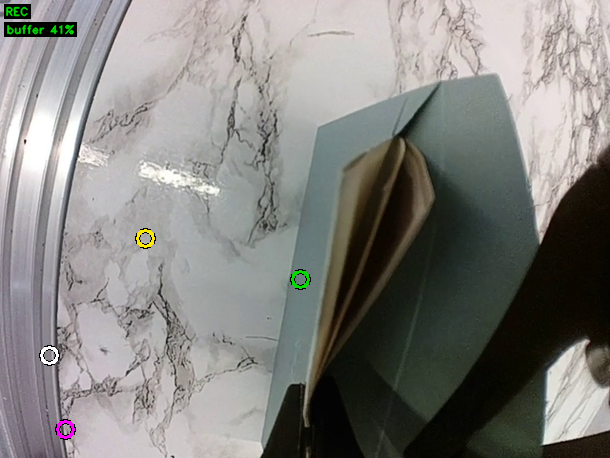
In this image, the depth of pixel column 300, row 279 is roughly 178 millimetres.
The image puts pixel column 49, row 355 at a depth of 172 millimetres.
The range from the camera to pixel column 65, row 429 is 180 millimetres.
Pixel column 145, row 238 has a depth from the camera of 171 millimetres.
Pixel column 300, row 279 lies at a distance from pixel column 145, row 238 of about 90 millimetres.
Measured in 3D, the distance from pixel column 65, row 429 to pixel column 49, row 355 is 72 millimetres.
